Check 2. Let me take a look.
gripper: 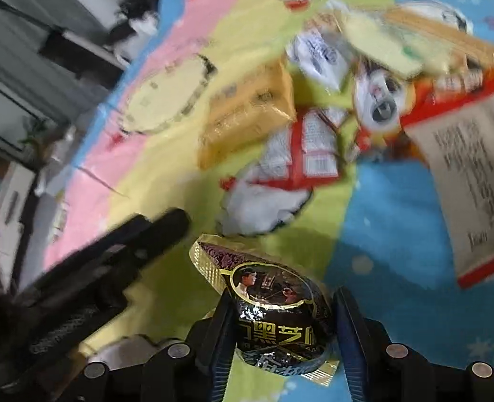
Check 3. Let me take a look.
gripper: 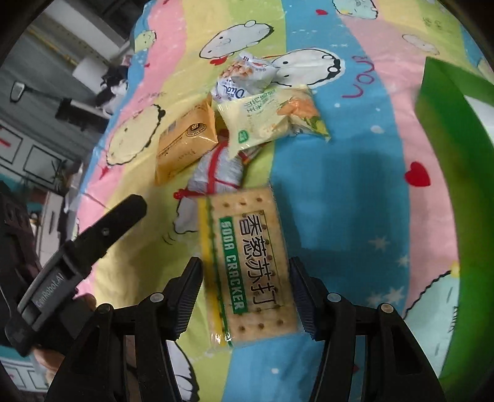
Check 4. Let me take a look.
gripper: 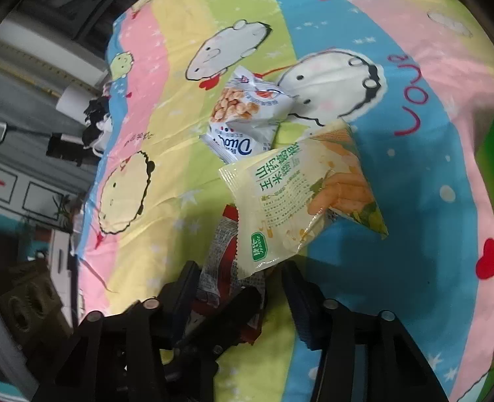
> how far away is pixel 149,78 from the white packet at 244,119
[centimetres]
around 38.1 cm
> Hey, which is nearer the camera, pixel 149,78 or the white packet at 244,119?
the white packet at 244,119
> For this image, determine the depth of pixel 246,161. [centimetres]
around 13.8 cm
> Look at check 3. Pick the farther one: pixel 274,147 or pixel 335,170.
pixel 274,147
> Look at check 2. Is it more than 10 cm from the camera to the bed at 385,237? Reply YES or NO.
YES
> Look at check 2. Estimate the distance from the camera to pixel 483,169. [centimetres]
around 10.4 cm
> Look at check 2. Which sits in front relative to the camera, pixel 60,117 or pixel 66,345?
pixel 66,345
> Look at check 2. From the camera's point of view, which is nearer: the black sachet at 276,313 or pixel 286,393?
the black sachet at 276,313
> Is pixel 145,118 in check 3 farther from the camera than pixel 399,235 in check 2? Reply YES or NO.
YES
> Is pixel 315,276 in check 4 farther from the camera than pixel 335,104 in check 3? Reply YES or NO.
NO
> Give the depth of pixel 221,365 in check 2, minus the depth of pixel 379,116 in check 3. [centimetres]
-5.4 cm
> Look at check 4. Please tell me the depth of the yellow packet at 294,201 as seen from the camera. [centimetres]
around 10.2 cm
